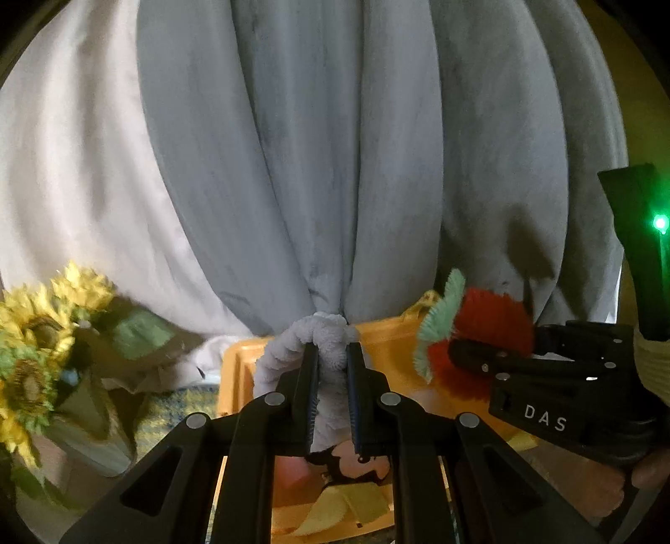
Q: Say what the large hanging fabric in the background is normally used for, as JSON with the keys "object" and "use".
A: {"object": "curtain", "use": "covering a window to block light and give privacy"}
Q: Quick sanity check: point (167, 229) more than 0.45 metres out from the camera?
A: No
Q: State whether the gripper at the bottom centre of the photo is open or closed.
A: Partly open
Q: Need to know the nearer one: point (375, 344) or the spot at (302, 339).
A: The spot at (302, 339)
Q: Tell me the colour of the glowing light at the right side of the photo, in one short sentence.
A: The glowing light is green.
